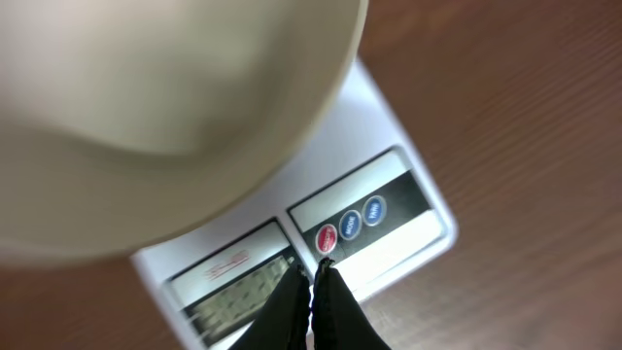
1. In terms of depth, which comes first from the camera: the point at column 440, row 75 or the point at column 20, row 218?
The point at column 20, row 218 is the nearer one.
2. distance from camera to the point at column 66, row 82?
Looks like 146 millimeters.
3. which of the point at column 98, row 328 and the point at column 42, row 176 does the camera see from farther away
The point at column 98, row 328.
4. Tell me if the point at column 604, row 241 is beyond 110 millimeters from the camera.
yes
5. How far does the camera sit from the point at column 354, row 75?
168 millimeters or so.
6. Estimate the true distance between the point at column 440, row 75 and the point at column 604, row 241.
Somewhere around 133 millimeters.
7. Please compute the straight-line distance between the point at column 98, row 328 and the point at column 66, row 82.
approx 136 millimeters
